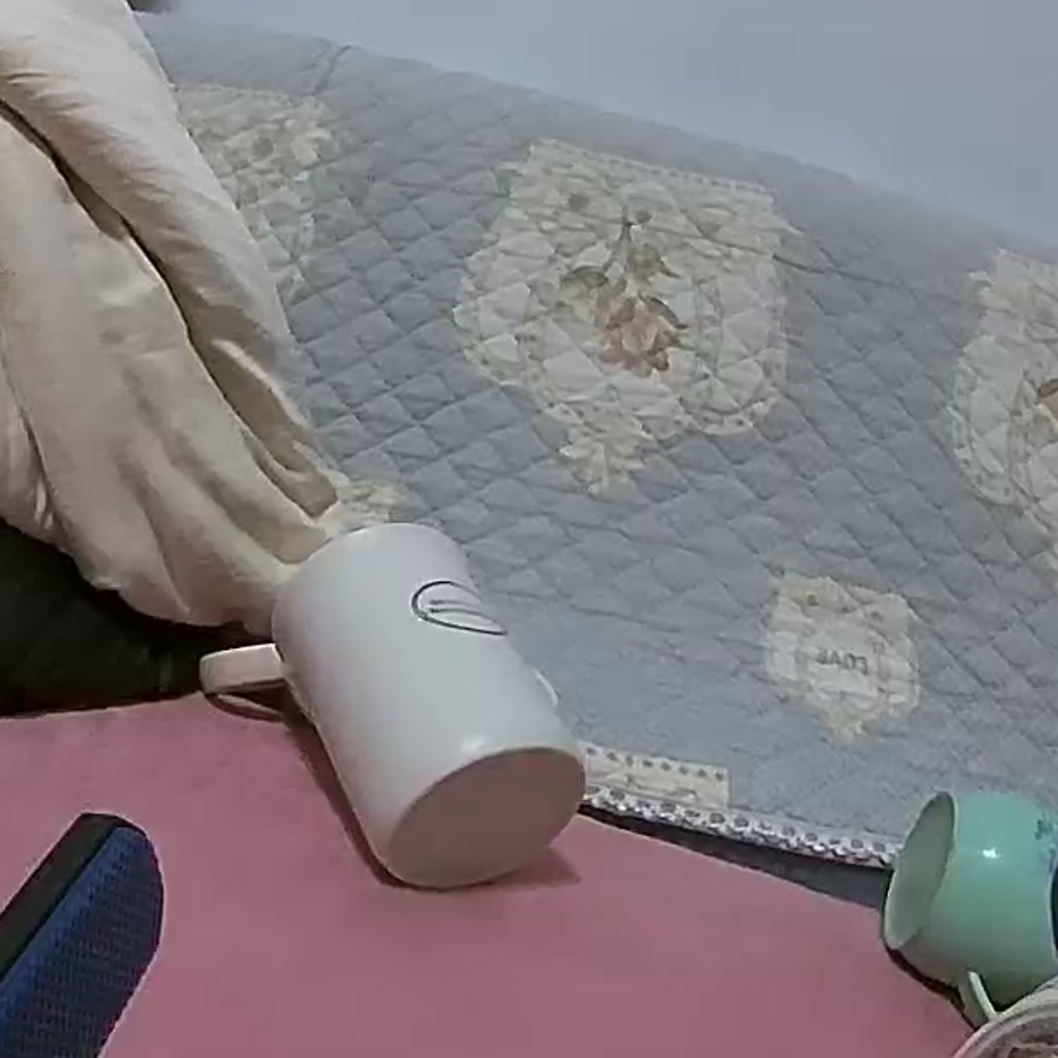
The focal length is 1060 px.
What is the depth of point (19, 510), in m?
0.346
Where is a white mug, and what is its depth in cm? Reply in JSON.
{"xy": [446, 738], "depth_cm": 31.5}
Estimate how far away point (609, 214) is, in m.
0.606
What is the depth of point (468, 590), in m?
0.378
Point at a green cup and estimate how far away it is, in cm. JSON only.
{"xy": [971, 878], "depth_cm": 37.0}
